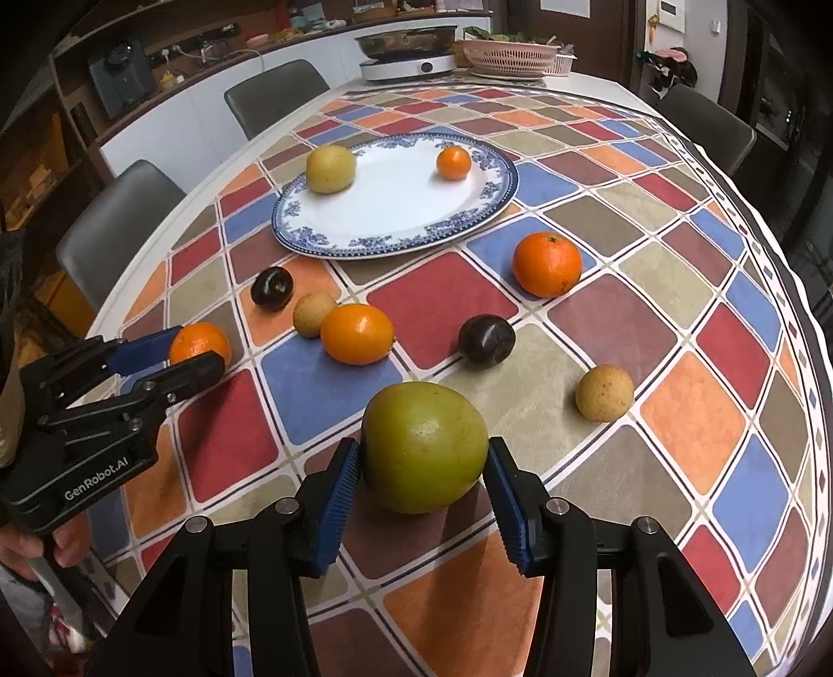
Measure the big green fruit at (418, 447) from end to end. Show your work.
Physical span ≈ 4.3 cm
Edge pixels: (362, 449), (488, 445)
Apparent span = √((488 − 362)² + (449 − 445)²) = 126 px
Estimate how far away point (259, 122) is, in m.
0.603
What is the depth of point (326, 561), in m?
0.064
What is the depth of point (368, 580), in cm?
11.5
